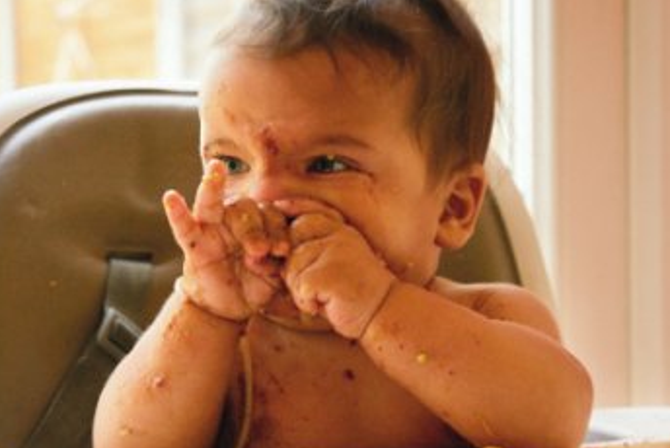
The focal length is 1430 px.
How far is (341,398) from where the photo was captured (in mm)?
1025

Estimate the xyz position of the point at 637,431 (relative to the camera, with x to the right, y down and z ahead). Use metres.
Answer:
(0.22, 0.15, 1.03)

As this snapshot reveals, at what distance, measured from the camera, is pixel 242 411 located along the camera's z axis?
1044 mm

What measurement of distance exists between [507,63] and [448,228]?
2.47 ft

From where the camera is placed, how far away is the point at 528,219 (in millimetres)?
1259

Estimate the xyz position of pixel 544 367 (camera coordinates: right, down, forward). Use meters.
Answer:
(0.14, 0.09, 0.94)

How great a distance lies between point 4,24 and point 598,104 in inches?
33.5

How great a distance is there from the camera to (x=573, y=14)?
1.77 m

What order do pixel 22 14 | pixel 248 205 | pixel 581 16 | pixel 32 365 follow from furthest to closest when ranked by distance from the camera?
1. pixel 22 14
2. pixel 581 16
3. pixel 32 365
4. pixel 248 205

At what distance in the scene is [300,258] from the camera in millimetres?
906

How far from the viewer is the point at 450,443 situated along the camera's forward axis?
1.01m

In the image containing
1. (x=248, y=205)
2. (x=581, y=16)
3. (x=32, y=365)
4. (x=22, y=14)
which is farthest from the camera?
(x=22, y=14)

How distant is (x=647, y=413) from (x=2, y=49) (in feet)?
4.03

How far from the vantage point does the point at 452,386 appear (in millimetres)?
921

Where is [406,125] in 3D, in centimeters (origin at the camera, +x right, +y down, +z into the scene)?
(5, -7, 101)

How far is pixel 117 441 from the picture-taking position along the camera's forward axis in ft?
3.22

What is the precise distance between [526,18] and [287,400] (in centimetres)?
88

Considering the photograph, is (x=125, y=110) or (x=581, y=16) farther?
(x=581, y=16)

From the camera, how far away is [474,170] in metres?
1.10

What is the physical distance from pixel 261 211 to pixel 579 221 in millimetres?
948

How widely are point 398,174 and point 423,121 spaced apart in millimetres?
47

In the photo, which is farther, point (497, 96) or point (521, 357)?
point (497, 96)
